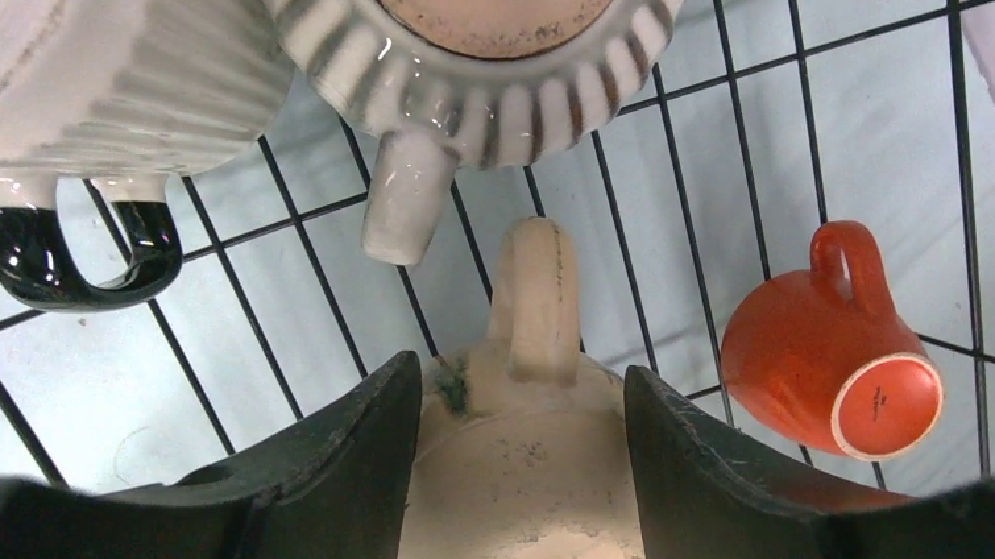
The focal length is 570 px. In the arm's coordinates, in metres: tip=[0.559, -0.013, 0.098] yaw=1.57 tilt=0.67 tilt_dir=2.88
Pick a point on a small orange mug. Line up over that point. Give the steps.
Small orange mug: pixel (829, 369)
Spot straight below the gripper: (525, 381)
Error right in the picture ~ 0.099 m
Error up in the picture ~ -0.008 m, ignoring height (the point only appears above the landing spot because of the viewpoint)
Picture right, in the arm's axes = (cos(yaw), sin(yaw)) = (cos(1.57), sin(1.57)) = (0.001, 1.000)
Picture up, in the arm's axes = (-sin(yaw), cos(yaw)) = (-1.000, 0.001)
Move = error right * picture right + error up * picture up = 0.099 * (0.001, 1.000) + (-0.008) * (-1.000, 0.001) = (0.008, 0.099) m
Target = tip + move = (0.559, -0.013) + (0.008, 0.099) = (0.567, 0.086) m
Length of the move = sqrt(0.008**2 + 0.099**2) = 0.099 m
Lined up to begin with (within 0.02 m)? 0.099 >= 0.02, so no
